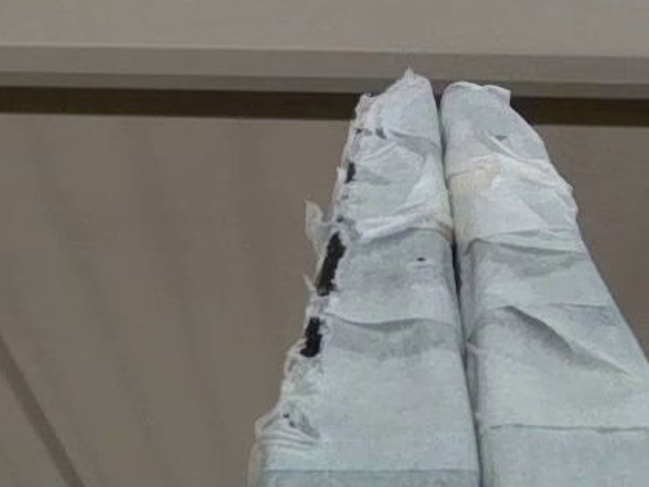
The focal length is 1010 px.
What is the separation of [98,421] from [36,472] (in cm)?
9.8

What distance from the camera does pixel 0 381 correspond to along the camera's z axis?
0.586 metres

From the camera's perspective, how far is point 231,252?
46.7 cm

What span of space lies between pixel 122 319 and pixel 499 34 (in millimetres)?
253

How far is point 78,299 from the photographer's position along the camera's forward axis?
0.509 metres

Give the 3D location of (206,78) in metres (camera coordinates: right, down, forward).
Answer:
(-0.044, -0.063, 0.382)

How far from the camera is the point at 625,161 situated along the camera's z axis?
1.306 ft

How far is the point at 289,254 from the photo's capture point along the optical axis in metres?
0.465

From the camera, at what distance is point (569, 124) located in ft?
1.263

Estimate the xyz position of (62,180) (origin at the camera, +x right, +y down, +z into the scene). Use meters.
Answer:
(-0.111, -0.027, 0.433)

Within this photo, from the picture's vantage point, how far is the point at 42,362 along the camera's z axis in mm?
565

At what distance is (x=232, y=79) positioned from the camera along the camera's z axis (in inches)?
15.10

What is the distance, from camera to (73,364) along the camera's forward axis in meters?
0.563

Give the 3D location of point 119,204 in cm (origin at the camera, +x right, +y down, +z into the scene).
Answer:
(-8.8, -1.7, 44.3)
